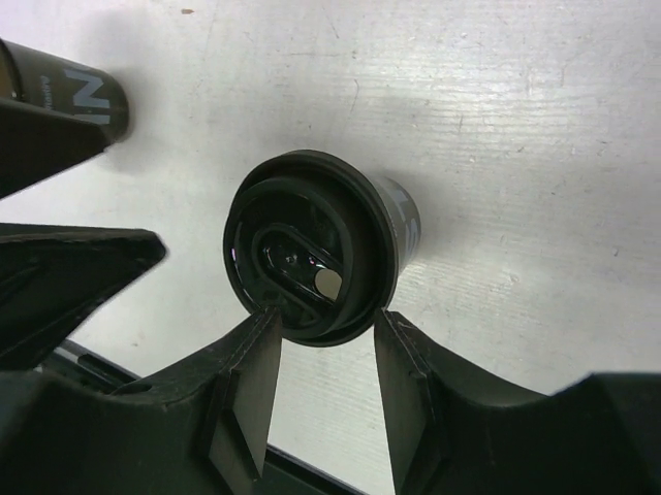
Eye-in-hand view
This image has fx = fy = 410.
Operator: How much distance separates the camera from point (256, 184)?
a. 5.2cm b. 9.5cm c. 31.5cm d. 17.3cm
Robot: d
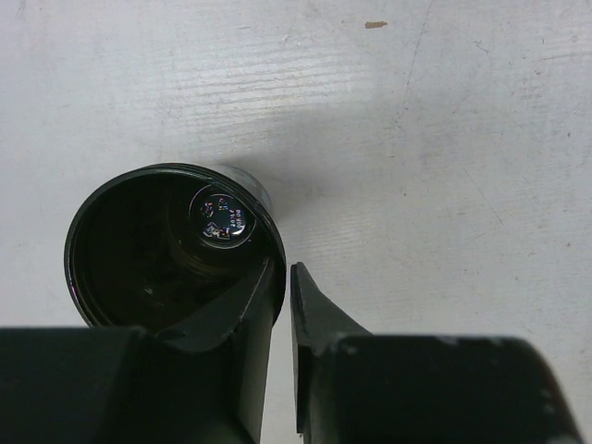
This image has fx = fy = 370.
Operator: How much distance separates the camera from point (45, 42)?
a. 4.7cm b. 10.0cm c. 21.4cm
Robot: c
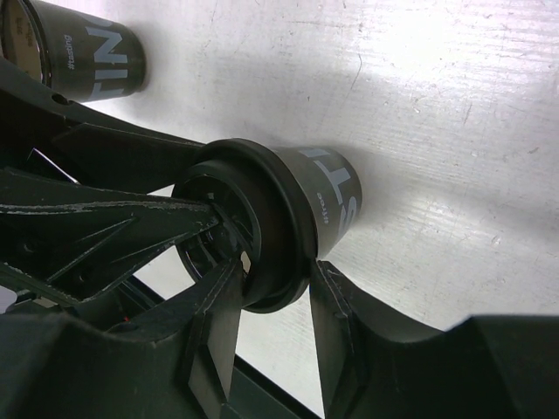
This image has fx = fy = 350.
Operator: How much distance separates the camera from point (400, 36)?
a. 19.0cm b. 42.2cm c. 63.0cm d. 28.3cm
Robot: a
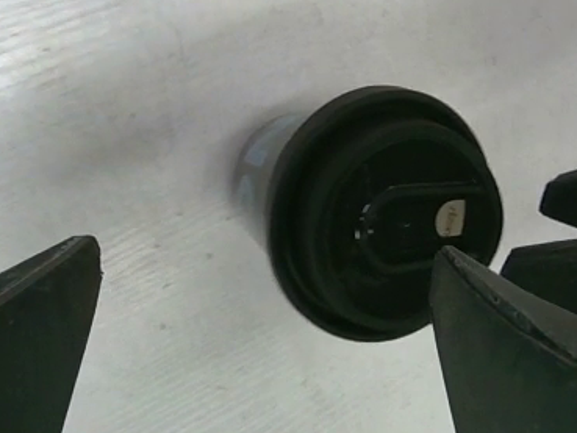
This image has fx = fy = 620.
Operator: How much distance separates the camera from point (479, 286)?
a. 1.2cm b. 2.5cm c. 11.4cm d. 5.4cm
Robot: c
